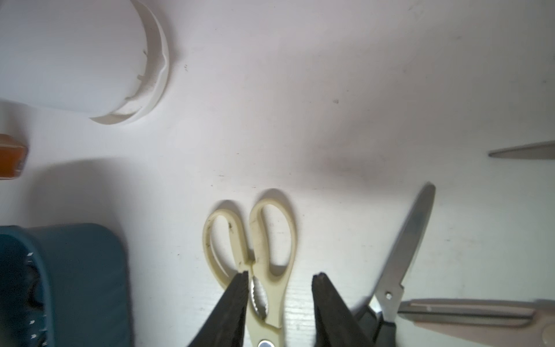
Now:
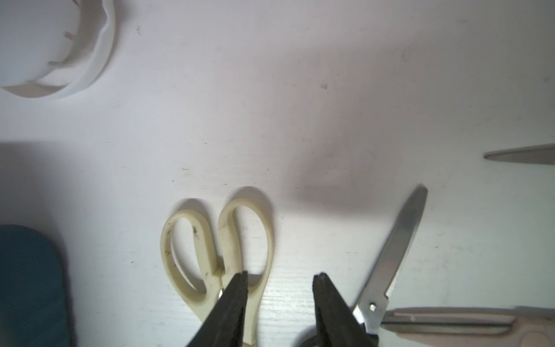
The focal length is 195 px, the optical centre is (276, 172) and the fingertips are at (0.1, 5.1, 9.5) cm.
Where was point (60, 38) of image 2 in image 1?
[134, 79]
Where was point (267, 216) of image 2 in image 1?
[290, 214]
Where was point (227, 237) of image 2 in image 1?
[257, 231]
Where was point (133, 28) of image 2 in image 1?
[182, 66]
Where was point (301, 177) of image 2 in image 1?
[319, 178]
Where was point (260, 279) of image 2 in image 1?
[284, 270]
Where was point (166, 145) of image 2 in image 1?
[206, 156]
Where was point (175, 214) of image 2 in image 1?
[213, 213]
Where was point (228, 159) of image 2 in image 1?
[256, 166]
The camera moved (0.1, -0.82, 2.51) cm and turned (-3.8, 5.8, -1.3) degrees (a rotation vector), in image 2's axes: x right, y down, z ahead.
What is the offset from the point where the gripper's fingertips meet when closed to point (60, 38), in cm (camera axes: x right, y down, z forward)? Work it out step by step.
Same point in image 1: (134, 79)
Lens distortion: small
Corrected for the turn = (134, 79) rotated by (3.8, -5.8, 1.3) degrees = (98, 50)
Parallax in x = 98 − 60 = 38 px
Pixels from centre = 98 − 276 = -178 px
Depth = (focal length × move right − pixels from centre × move ahead) / parallax = (195 × 0.1 − (-178) × 2.51) / 38 = (19.5 − (-446.78)) / 38 = 466.28 / 38 = 12.3 cm
Right of the camera ≈ -13.7 cm
Down from the camera ≈ -7.9 cm
From the fingertips = (right, down, depth) − fingertips = (-13.7, -7.9, 12.3) − (0.1, 5.1, 9.5) = (-13.8, -13.0, 2.8) cm
Would the fingertips close on that exact spot? no
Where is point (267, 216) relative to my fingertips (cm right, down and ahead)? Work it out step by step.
Same point in image 1: (290, 214)
Lens distortion: small, but non-square pixels can throw off triangulation
Depth ≈ 14.3 cm
Right of the camera ≈ -0.7 cm
Down from the camera ≈ 3.0 cm
From the fingertips = (right, down, depth) − fingertips = (-0.7, 3.0, 14.3) − (0.1, 5.1, 9.5) = (-0.8, -2.1, 4.8) cm
Would the fingertips close on that exact spot? no
